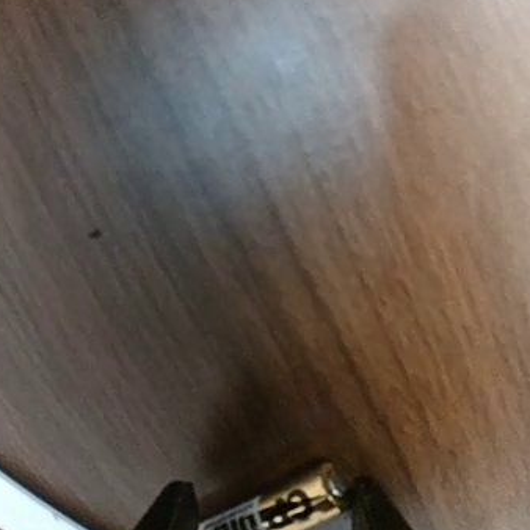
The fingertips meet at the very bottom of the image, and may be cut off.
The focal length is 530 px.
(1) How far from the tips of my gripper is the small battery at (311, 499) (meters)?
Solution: About 0.008 meters from the small battery at (311, 499).
